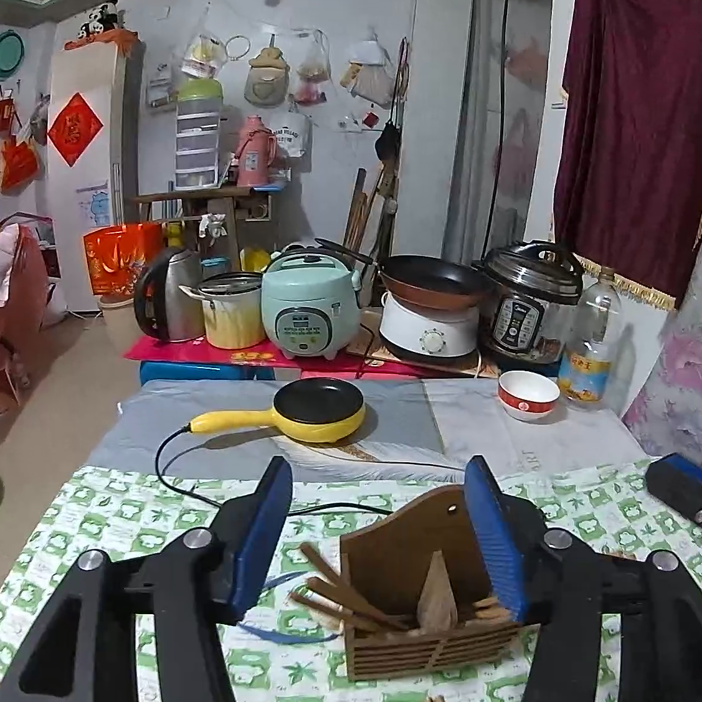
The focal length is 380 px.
I'm about to grab the rice cooker seen at (x=310, y=311). How wide is it? No need to be exact. ~0.20 meters.
What's the straight distance from the rice cooker seen at (x=310, y=311) over to the slatted wooden holder seen at (x=383, y=558)? No need to be exact. ~0.56 meters.
Between the rice cooker seen at (x=310, y=311) and the slatted wooden holder, which is further from where the shot was taken? The rice cooker.
